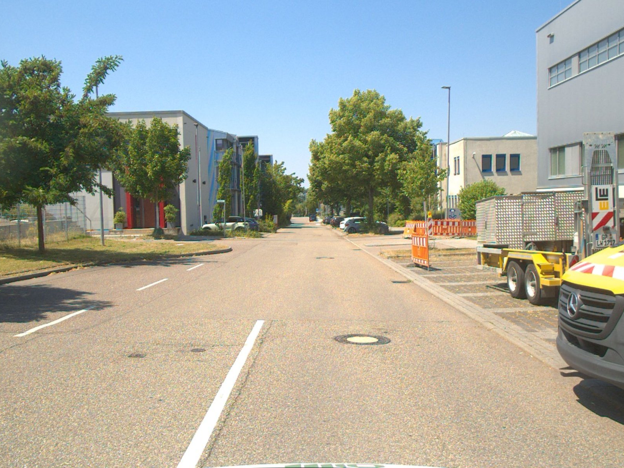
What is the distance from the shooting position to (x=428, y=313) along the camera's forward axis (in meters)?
11.1

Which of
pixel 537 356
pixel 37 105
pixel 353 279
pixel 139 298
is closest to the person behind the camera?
pixel 537 356

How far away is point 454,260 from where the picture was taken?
23216 millimetres

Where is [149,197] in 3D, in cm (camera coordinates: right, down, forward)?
(-1180, -250, 4546)

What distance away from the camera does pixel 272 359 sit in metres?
7.40

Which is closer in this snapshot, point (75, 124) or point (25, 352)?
point (25, 352)

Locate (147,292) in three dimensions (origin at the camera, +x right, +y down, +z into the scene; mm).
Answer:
(-3733, 1263, 14242)

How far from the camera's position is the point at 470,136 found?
184 feet

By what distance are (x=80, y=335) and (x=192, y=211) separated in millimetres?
45748

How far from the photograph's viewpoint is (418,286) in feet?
51.7

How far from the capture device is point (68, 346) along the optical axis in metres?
8.05

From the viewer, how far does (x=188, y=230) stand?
5174cm

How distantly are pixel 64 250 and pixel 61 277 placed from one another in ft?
29.1

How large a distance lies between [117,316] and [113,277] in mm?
7578

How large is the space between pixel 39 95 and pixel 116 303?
426 inches

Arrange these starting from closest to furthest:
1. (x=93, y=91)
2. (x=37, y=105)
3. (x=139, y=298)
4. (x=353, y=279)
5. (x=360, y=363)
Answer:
(x=360, y=363)
(x=139, y=298)
(x=353, y=279)
(x=37, y=105)
(x=93, y=91)

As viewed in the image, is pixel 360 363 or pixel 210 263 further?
pixel 210 263

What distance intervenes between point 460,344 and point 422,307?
3.42 meters

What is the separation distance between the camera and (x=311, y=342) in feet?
27.8

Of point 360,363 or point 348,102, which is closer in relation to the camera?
point 360,363

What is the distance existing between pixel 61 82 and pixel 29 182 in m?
4.19

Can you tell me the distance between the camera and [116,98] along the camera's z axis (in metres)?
24.9

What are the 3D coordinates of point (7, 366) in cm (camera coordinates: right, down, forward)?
(-334, 138, 687)
